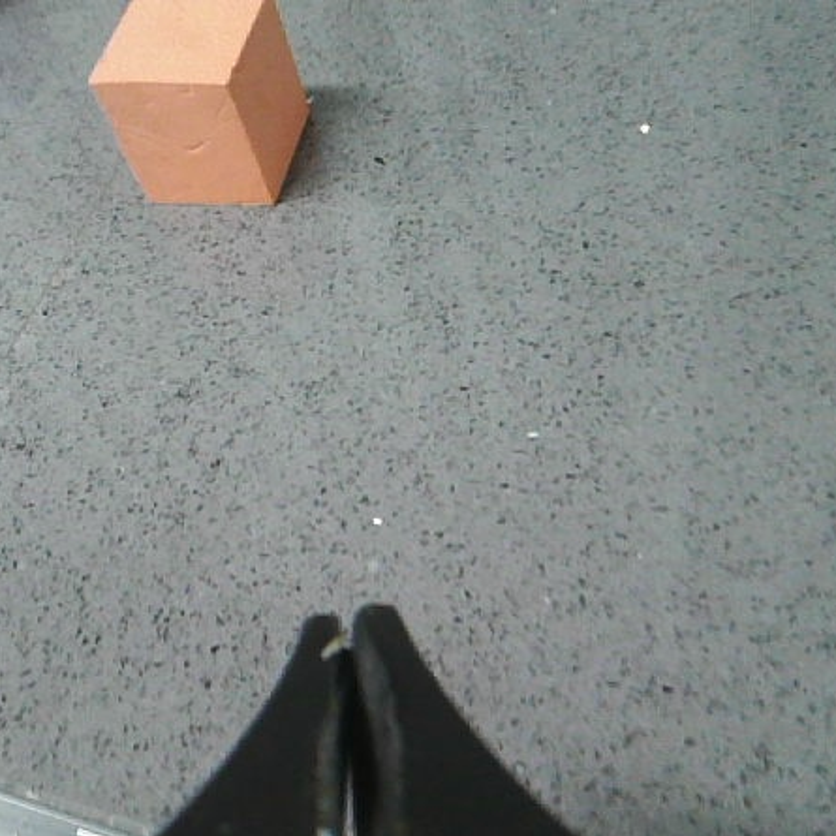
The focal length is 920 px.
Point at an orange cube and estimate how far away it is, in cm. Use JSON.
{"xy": [196, 85], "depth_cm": 34.4}
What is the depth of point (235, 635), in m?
0.29
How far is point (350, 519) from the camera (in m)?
0.30
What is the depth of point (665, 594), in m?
0.27
